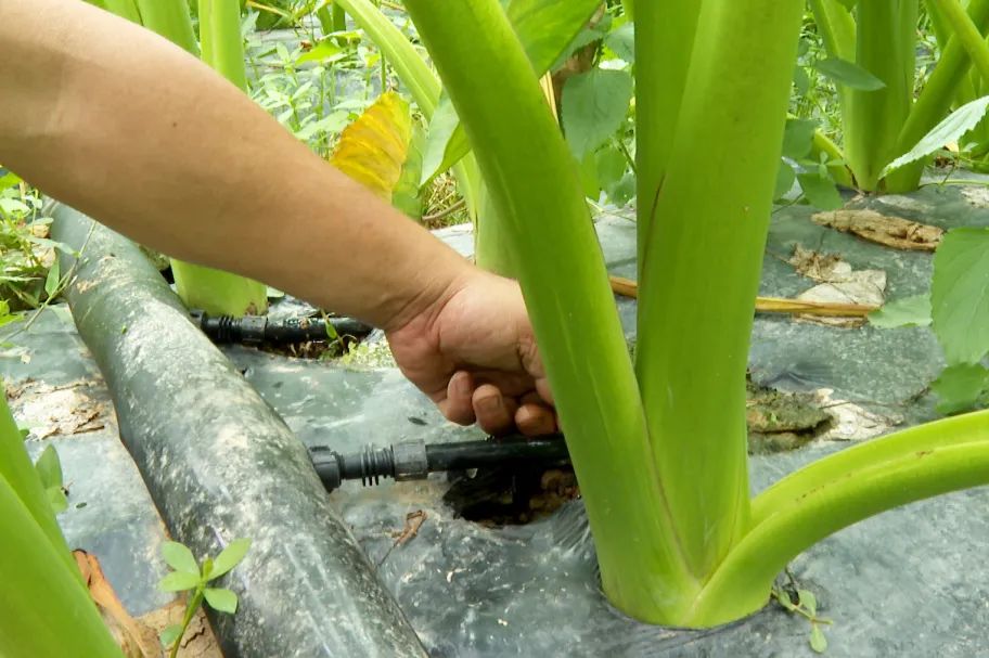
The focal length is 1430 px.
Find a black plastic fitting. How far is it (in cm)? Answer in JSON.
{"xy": [433, 457], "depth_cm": 85.6}
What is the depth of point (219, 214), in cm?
75.0
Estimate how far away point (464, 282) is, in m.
0.833
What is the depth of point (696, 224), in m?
0.655
